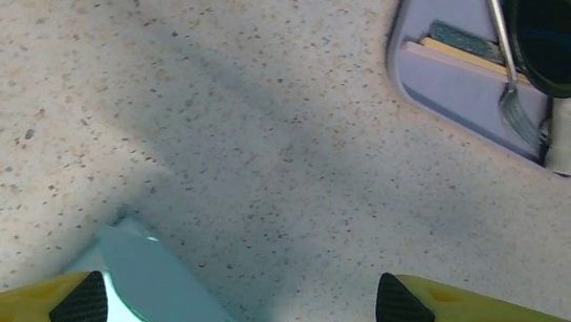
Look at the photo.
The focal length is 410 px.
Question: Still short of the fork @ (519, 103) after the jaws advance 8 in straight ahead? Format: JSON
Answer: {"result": true}

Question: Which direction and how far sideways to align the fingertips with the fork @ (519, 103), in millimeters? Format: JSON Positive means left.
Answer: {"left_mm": -251}

